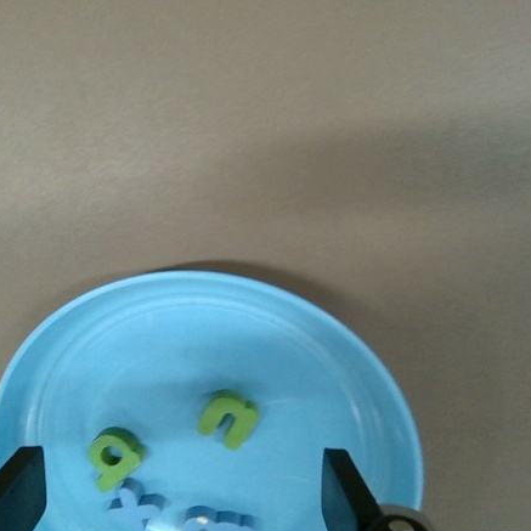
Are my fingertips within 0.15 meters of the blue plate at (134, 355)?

yep

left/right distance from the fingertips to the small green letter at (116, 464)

0.038 meters left

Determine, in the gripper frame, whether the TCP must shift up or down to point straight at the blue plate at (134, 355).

up

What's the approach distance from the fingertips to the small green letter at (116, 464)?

approx. 0.068 meters

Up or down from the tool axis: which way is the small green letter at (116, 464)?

down

